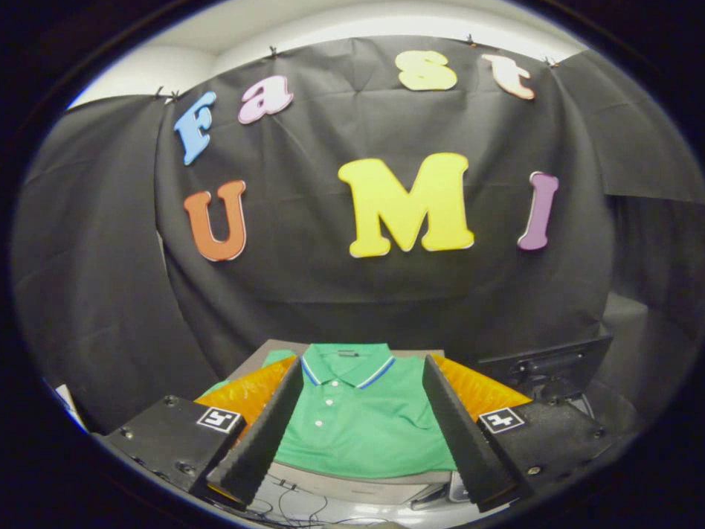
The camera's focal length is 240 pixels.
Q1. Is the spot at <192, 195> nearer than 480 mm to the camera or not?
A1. No.

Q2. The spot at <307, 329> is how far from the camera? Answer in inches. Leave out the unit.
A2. 32.1

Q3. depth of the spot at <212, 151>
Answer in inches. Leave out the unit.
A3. 27.4

